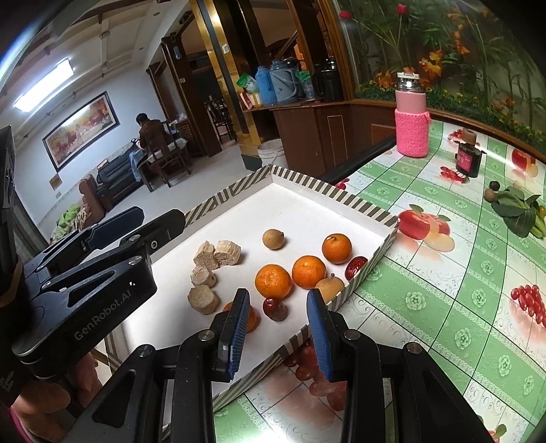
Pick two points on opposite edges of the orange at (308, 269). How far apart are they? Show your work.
Physical span ~ 3.2 cm
Edges: (295, 282), (320, 259)
Span in the image = sqrt((320 - 295)**2 + (282 - 259)**2) = 34 px
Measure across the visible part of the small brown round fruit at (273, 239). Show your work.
Physical span ~ 2.6 cm
Edges: (262, 239), (284, 239)
Span in the image = 284 - 262 = 22 px
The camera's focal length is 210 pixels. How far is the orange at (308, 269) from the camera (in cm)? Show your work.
Depth = focal length * physical span / span in the image = 210 * 3.2 / 34 = 19.8 cm
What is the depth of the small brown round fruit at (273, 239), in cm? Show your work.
Depth = focal length * physical span / span in the image = 210 * 2.6 / 22 = 24.8 cm
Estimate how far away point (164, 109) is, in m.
3.429
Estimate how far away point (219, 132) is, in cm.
389.0
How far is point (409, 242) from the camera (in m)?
0.217
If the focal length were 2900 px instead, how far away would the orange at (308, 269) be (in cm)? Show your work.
Depth = focal length * physical span / span in the image = 2900 * 3.2 / 34 = 272.9 cm
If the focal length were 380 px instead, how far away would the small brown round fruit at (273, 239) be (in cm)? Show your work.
Depth = focal length * physical span / span in the image = 380 * 2.6 / 22 = 44.9 cm
